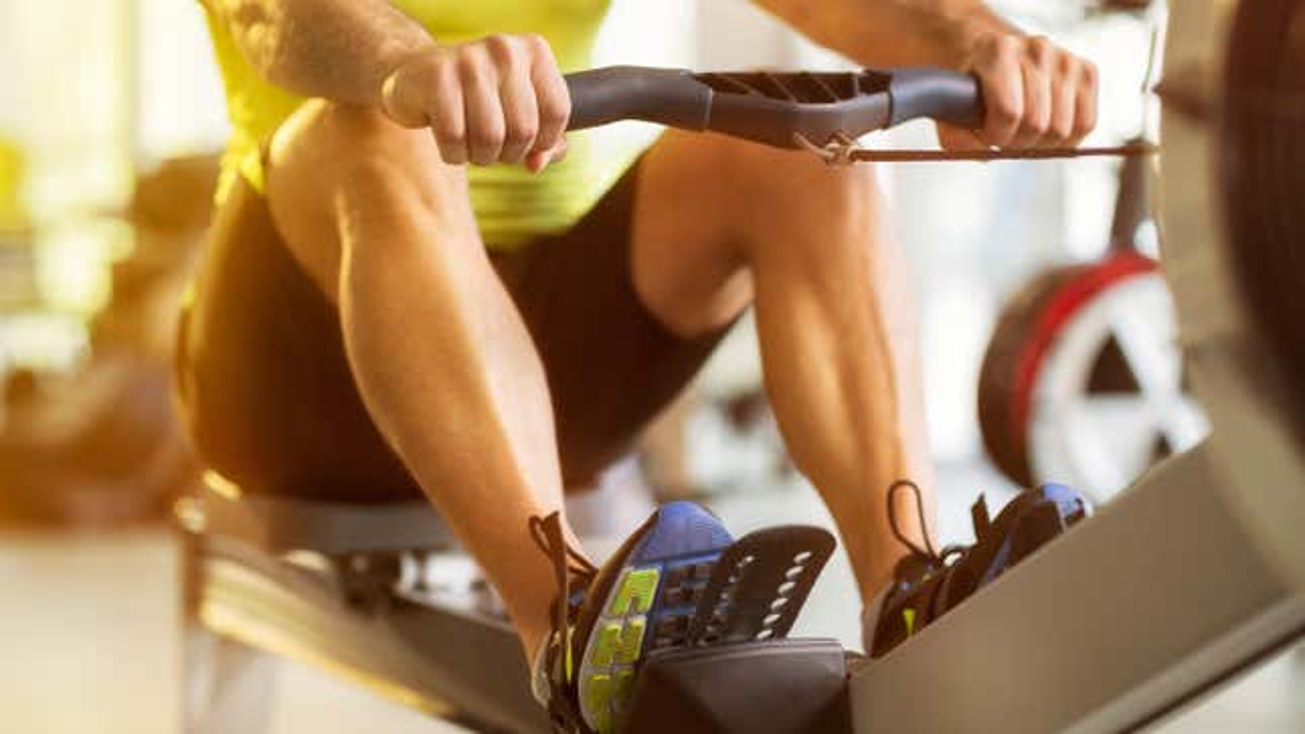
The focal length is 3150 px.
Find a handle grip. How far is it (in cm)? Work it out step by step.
Position in the image: (773, 100)
Opposite edges: (571, 100), (980, 104)
Span in pixels = sqrt((980 - 571)**2 + (104 - 100)**2) = 409 px
Actual span ~ 29.2 cm
Distance from the camera = focal length * actual span / span in pixels = 3150 * 29.2 / 409 = 224.9 cm
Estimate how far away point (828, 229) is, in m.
2.593
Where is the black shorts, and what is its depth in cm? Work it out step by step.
Position in the image: (314, 397)
Opposite edges: (181, 373), (723, 332)
Span in pixels = sqrt((723 - 181)**2 + (373 - 332)**2) = 544 px
Actual span ~ 48.7 cm
Distance from the camera = focal length * actual span / span in pixels = 3150 * 48.7 / 544 = 282.0 cm
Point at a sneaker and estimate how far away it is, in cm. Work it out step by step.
Position in the image: (964, 563)
Opposite edges: (862, 625), (1073, 490)
Span in pixels = sqrt((1073 - 862)**2 + (625 - 490)**2) = 250 px
Actual span ~ 18.5 cm
Distance from the camera = focal length * actual span / span in pixels = 3150 * 18.5 / 250 = 233.1 cm
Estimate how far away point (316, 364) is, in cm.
278.4
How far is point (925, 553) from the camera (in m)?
2.475
